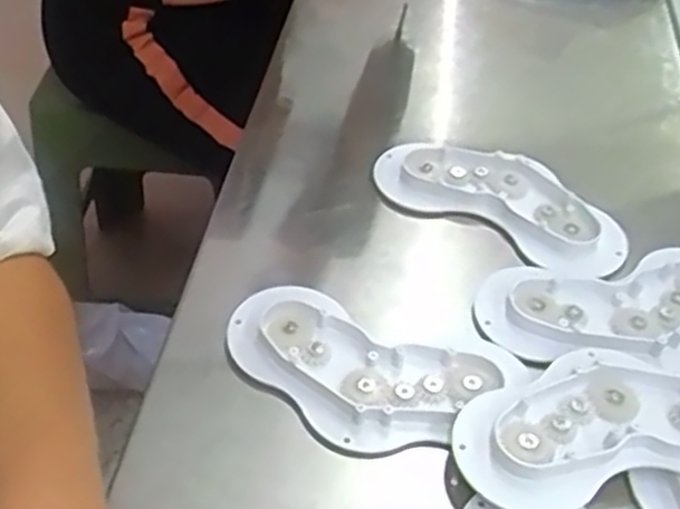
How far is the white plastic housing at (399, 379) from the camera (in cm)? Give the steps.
Edges: (244, 300), (523, 384)
Actual size ≈ 14.1 cm
Apparent size = √((523 - 244)² + (384 - 300)²) = 291 px
Focal length ≈ 800 px
Distance from the camera = focal length × actual size / apparent size = 800 × 14.1 / 291 = 38.8 cm
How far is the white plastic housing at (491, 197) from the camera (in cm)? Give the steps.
Edges: (388, 149), (629, 252)
Actual size ≈ 15.6 cm
Apparent size = √((629 - 388)² + (252 - 149)²) = 262 px
Distance from the camera = focal length × actual size / apparent size = 800 × 15.6 / 262 = 47.6 cm
